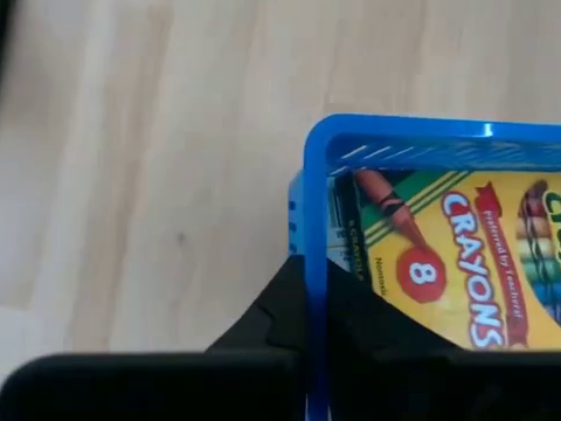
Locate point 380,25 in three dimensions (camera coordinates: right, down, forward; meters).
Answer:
(0.055, -0.103, 0.209)

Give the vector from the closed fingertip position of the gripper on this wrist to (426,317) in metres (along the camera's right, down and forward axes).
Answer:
(0.039, 0.018, 0.017)

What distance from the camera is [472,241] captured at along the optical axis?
135mm

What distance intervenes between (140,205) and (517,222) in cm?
17.8

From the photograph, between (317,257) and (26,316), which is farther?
(26,316)

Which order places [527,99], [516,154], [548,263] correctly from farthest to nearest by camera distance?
[527,99]
[548,263]
[516,154]

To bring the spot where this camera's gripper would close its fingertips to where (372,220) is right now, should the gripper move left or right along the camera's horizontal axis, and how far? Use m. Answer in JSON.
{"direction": "right", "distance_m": 0.022}

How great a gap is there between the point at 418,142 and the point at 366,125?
0.018 meters

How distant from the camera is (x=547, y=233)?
140 mm

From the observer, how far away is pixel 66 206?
0.210m

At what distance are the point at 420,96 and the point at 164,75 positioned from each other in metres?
0.142

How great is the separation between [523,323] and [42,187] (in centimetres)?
23.8

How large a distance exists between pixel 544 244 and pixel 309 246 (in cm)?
10.6

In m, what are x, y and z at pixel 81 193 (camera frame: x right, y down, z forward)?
(-0.112, -0.009, 0.210)

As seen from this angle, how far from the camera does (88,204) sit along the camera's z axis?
0.689 ft

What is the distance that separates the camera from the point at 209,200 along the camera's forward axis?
20.7 centimetres

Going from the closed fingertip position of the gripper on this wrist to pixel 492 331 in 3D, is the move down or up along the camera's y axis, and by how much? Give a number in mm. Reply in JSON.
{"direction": "down", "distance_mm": 23}

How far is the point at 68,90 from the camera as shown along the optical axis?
215mm

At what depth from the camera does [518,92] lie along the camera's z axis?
204 millimetres

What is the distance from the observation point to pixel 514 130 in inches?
3.73

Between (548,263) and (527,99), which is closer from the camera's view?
(548,263)

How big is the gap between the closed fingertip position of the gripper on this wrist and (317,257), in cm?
2.8

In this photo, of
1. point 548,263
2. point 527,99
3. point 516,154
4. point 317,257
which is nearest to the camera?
point 317,257

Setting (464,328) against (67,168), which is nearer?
(464,328)

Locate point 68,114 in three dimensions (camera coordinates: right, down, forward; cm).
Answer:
(-12.1, -5.5, 21.4)

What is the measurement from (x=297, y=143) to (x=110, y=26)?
12.8 cm

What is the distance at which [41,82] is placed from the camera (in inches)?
8.50
